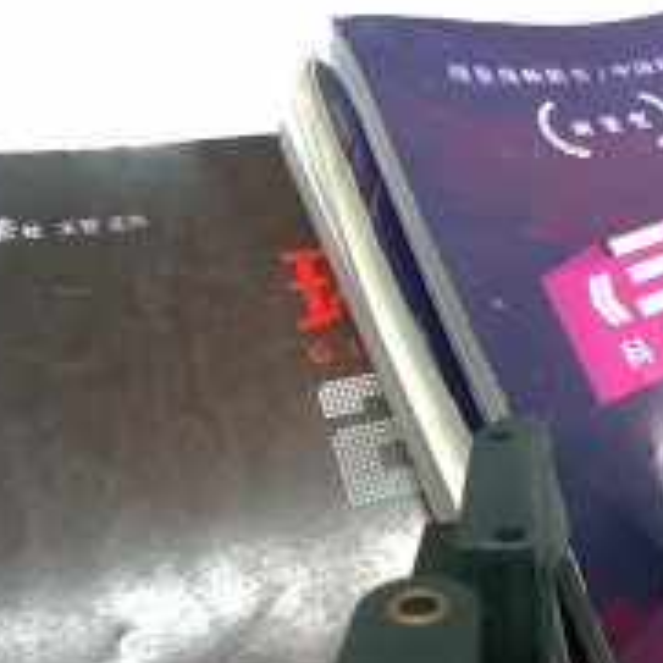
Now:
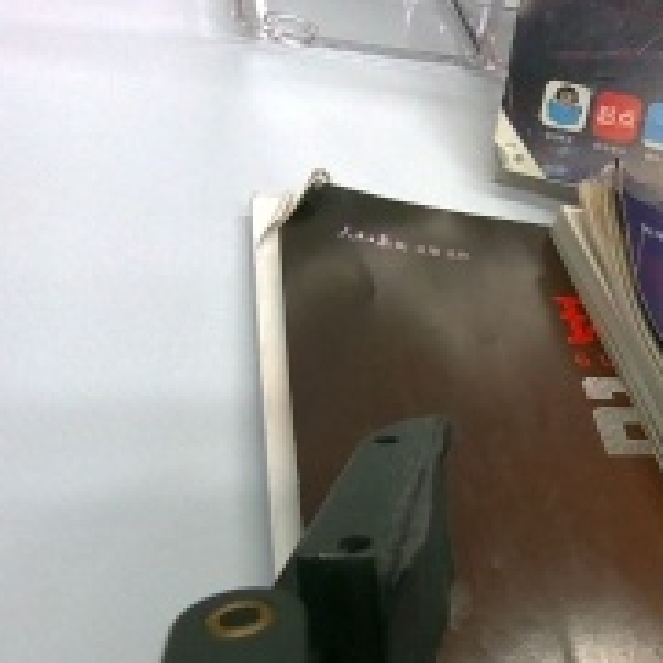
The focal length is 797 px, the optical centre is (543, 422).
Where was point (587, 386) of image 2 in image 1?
[326, 397]
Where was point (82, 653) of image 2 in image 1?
out of view
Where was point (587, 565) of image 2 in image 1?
out of view
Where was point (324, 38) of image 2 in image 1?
out of view
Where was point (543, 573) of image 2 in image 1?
out of view
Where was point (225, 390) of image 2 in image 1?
out of view
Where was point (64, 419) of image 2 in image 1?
out of view
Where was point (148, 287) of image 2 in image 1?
out of view
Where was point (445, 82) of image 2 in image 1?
out of view
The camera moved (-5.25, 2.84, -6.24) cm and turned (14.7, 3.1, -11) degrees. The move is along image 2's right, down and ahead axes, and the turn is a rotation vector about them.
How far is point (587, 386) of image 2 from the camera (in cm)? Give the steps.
In image 1: (326, 397)
Lens distortion: small
With the camera's turn undone = (326, 397) rotated by (-14.7, -3.1, 11) degrees = (264, 557)
Disparity in x = 264 - 587 = -323 px
Pixels from centre = 264 - 543 = -279 px
Depth = (focal length * move right - pixels from centre * move ahead) / disparity = (797 * (-5.25) - (-279) * (-6.24)) / (-323) = (-4184.25 - 1740.96) / (-323) = -5925.21 / (-323) = 18.3 cm
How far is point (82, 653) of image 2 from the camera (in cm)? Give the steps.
In image 1: out of view, so can't triangulate
Depth ≈ 12.0 cm
